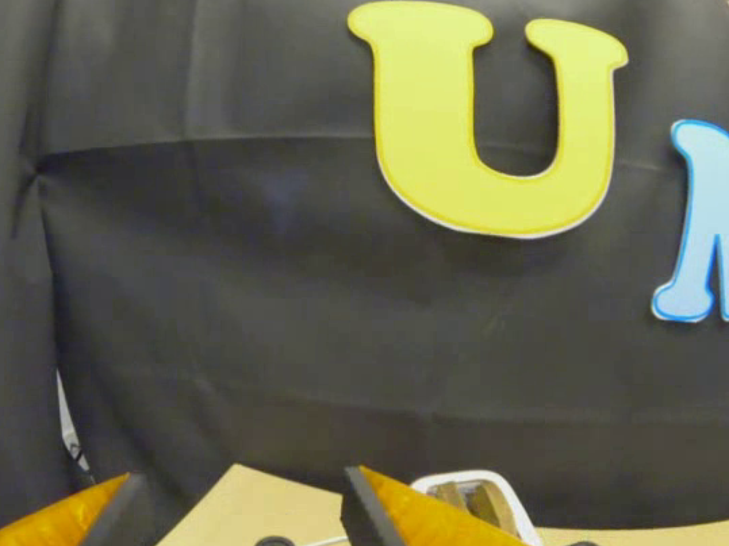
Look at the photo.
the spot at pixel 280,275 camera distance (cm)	55.9
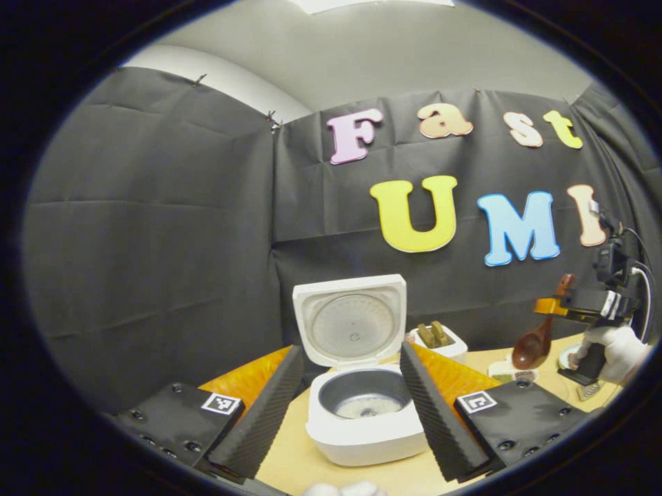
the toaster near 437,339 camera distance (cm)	57.4
